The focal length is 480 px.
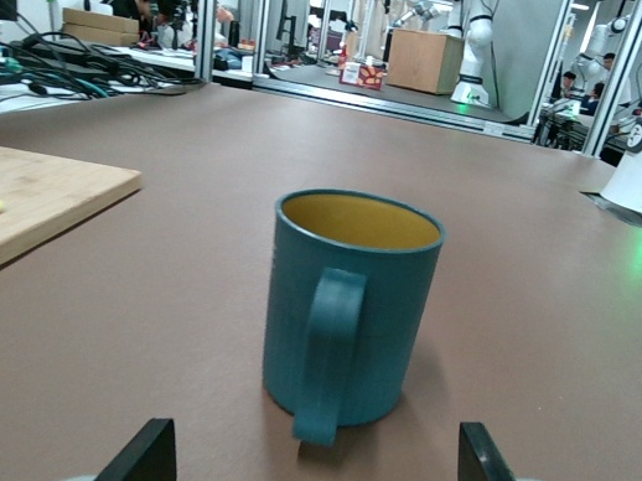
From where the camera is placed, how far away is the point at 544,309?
38.4cm

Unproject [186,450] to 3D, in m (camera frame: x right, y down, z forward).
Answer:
(-0.057, 0.089, 0.206)

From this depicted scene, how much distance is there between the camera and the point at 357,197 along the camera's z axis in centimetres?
26.3

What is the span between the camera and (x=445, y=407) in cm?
25.4

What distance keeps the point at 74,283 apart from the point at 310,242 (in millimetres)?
197

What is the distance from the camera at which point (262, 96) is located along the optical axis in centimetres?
140.7

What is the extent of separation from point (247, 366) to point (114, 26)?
2639mm

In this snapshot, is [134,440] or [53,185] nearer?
[134,440]

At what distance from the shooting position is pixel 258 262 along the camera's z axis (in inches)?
15.28

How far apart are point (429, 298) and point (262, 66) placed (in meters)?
1.87

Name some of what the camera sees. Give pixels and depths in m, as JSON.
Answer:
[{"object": "cup", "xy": [352, 305], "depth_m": 0.179}]

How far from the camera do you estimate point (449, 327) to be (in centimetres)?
33.4

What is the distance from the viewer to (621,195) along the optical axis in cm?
76.3

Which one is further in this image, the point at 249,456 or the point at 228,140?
the point at 228,140

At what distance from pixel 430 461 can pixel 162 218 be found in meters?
0.32

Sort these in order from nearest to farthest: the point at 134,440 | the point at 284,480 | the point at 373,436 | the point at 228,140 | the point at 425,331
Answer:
1. the point at 134,440
2. the point at 284,480
3. the point at 373,436
4. the point at 425,331
5. the point at 228,140

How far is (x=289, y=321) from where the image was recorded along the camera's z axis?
21.7cm

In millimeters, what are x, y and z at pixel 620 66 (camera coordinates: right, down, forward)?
(818, -477, 1263)
